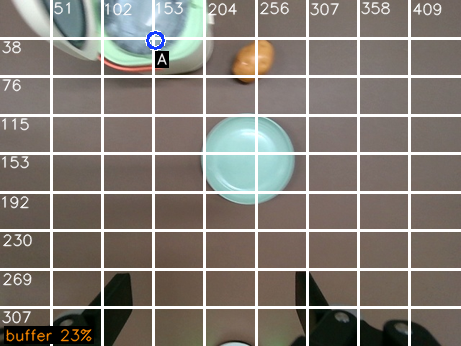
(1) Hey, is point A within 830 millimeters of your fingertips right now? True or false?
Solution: true
